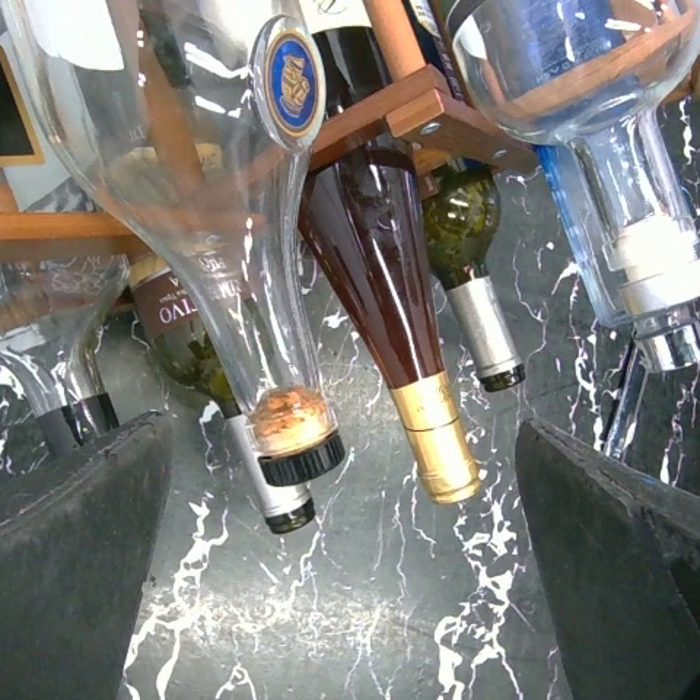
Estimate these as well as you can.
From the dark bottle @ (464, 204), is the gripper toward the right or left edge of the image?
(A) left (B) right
A

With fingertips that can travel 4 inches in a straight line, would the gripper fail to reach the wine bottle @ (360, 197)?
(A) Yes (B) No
A

